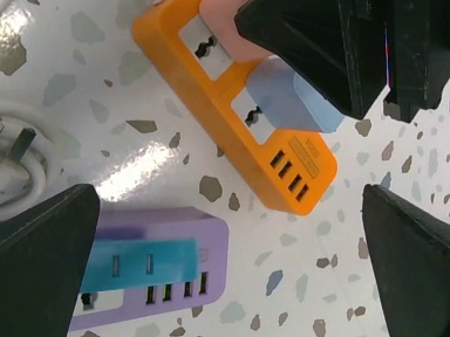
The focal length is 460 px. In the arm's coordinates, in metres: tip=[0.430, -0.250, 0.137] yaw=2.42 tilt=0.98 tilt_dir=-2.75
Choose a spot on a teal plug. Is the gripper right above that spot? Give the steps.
Teal plug: at (123, 267)
Spot straight below the gripper: (109, 160)
Offset right in the picture ≈ -0.022 m (measured parallel to the ground, though from here the point appears right of the landing spot)
Offset up in the picture ≈ -0.030 m
Picture right, in the arm's axes = (cos(yaw), sin(yaw)) = (cos(2.42), sin(2.42)) = (-0.751, 0.661)
Picture up, in the arm's axes = (-sin(yaw), cos(yaw)) = (-0.661, -0.751)
Move = offset right * picture right + offset up * picture up = -0.022 * (-0.751, 0.661) + (-0.030) * (-0.661, -0.751) = (0.036, 0.008) m
Target = tip + move = (0.430, -0.250) + (0.036, 0.008) = (0.466, -0.242) m
Distance to move = sqrt(0.036^2 + 0.008^2) = 0.037 m
Lined up (within 0.02 m)? 0.037 >= 0.02, so no
